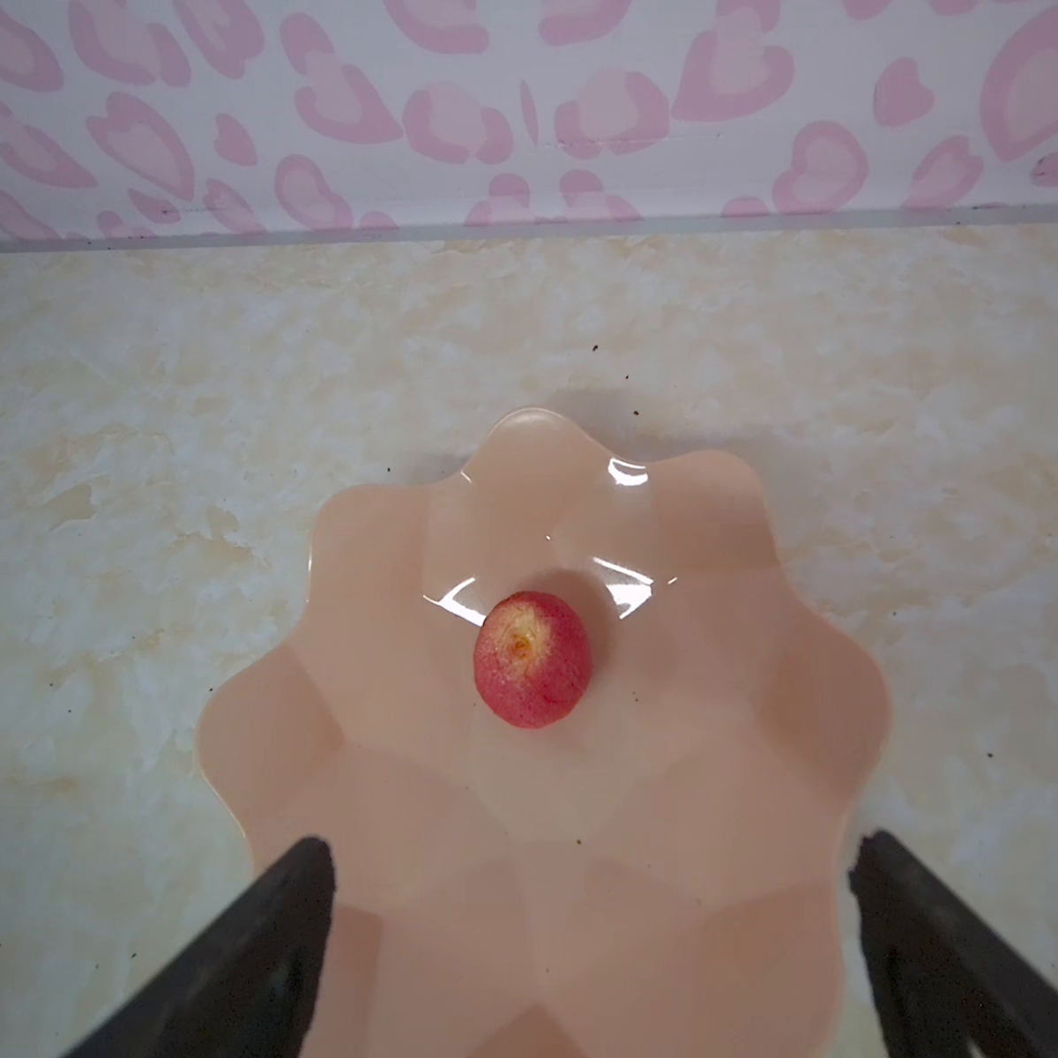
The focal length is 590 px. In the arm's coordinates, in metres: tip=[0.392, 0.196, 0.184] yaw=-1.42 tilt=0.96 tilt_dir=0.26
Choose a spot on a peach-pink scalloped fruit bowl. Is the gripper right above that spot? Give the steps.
Peach-pink scalloped fruit bowl: at (590, 875)
Going straight down, the gripper lands at: (648, 865)
Error right in the picture ≈ -0.024 m
Error up in the picture ≈ -0.003 m
Picture right, in the arm's axes = (cos(yaw), sin(yaw)) = (cos(-1.42), sin(-1.42)) = (0.150, -0.989)
Picture up, in the arm's axes = (-sin(yaw), cos(yaw)) = (0.989, 0.150)
Move = error right * picture right + error up * picture up = -0.024 * (0.150, -0.989) + (-0.003) * (0.989, 0.150) = (-0.007, 0.023) m
New position = tip + move = (0.392, 0.196) + (-0.007, 0.023) = (0.385, 0.219) m
Distance to move = sqrt((-0.007)^2 + 0.023^2) = 0.024 m
Lined up (within 0.02 m)? 0.024 >= 0.02, so no
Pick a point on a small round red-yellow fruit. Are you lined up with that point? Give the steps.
Small round red-yellow fruit: at (532, 644)
Going straight down, the gripper lands at: (648, 865)
Error right in the picture ≈ -0.039 m
Error up in the picture ≈ 0.074 m
Picture right, in the arm's axes = (cos(yaw), sin(yaw)) = (cos(-1.42), sin(-1.42)) = (0.150, -0.989)
Picture up, in the arm's axes = (-sin(yaw), cos(yaw)) = (0.989, 0.150)
Move = error right * picture right + error up * picture up = -0.039 * (0.150, -0.989) + 0.074 * (0.989, 0.150) = (0.067, 0.050) m
New position = tip + move = (0.392, 0.196) + (0.067, 0.050) = (0.459, 0.246) m
Distance to move = sqrt(0.067^2 + 0.050^2) = 0.084 m
Lined up (within 0.02 m)? 0.084 >= 0.02, so no
